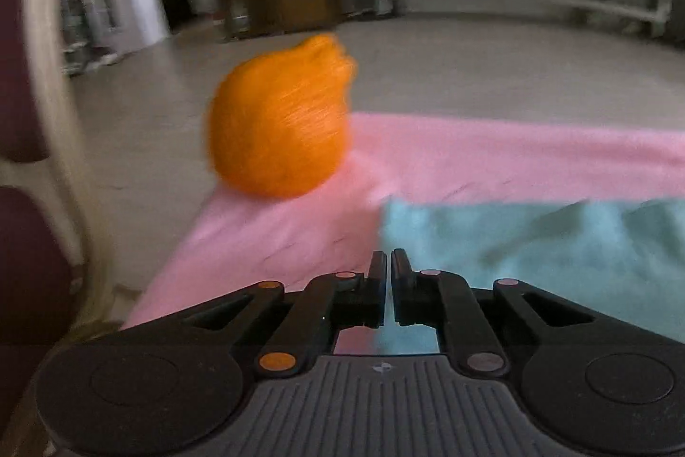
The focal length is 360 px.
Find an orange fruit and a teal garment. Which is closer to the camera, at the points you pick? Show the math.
Orange fruit: pixel (278, 116), depth ≈ 20.9 cm
Teal garment: pixel (676, 269), depth ≈ 15.6 cm
Comparison: 15.6 < 20.9
Closer: teal garment
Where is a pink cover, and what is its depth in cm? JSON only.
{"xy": [241, 241], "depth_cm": 21.8}
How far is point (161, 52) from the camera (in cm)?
229.6
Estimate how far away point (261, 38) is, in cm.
194.6
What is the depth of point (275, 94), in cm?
20.8
